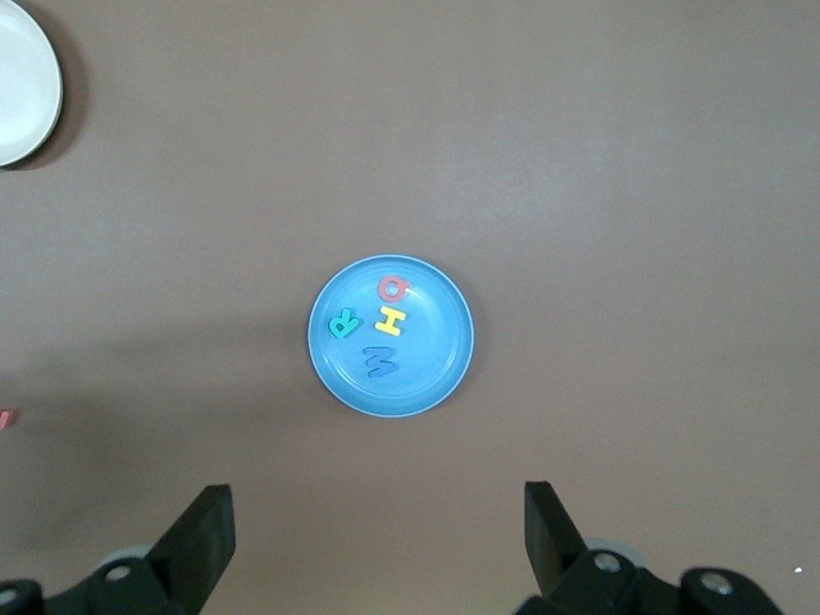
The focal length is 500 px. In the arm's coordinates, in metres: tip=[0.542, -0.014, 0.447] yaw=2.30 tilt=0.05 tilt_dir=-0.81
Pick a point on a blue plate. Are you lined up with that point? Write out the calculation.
Blue plate: at (391, 335)
Spot straight below the gripper: (419, 315)
Gap right in the image ≈ -0.035 m
Gap up in the image ≈ -0.025 m
Image right, in the arm's axes = (cos(yaw), sin(yaw)) = (cos(2.30), sin(2.30)) = (-0.666, 0.746)
Image up, in the arm's axes = (-sin(yaw), cos(yaw)) = (-0.746, -0.666)
Move = gap right · image right + gap up · image up = -0.035 · (-0.666, 0.746) + (-0.025) · (-0.746, -0.666) = (0.042, -0.009) m
New position = tip + move = (0.542, -0.014) + (0.042, -0.009) = (0.584, -0.023) m
Distance to move = √(0.042² + (-0.009)²) = 0.043 m
Lined up (within 0.02 m)? 0.043 ≥ 0.02, so no
